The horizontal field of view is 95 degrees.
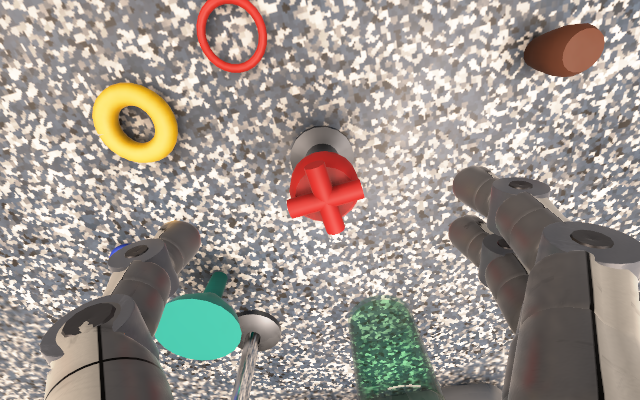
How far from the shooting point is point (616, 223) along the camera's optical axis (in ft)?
0.916

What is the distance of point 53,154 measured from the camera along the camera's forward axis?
239 millimetres

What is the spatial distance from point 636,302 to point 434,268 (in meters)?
0.258

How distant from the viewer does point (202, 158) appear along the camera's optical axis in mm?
243

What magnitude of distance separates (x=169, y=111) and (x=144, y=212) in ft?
0.333

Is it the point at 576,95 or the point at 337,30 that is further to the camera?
the point at 576,95

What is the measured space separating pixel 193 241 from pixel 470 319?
328mm

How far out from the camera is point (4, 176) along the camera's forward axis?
0.807 ft

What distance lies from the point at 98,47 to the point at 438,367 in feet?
1.540

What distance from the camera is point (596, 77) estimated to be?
221mm

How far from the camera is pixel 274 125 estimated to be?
0.232 metres

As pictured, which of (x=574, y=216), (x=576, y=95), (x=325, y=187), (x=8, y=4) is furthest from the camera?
(x=574, y=216)

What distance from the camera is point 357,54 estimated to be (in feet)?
0.692

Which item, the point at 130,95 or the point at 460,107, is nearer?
the point at 130,95

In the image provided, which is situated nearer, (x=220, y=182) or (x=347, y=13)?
(x=347, y=13)

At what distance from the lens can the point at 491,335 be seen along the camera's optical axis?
345mm

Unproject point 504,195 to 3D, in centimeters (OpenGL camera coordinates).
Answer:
(5.9, 0.1, -9.4)

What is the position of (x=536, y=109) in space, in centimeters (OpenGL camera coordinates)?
(17.0, 7.1, -23.1)

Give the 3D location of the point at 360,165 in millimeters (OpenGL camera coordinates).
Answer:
(34, 29, -248)

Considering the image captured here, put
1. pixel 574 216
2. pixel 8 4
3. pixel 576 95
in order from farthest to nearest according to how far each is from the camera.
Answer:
pixel 574 216 > pixel 576 95 > pixel 8 4

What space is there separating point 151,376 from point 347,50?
214 mm

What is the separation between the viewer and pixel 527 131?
23.8cm

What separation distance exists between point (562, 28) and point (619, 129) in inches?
4.75
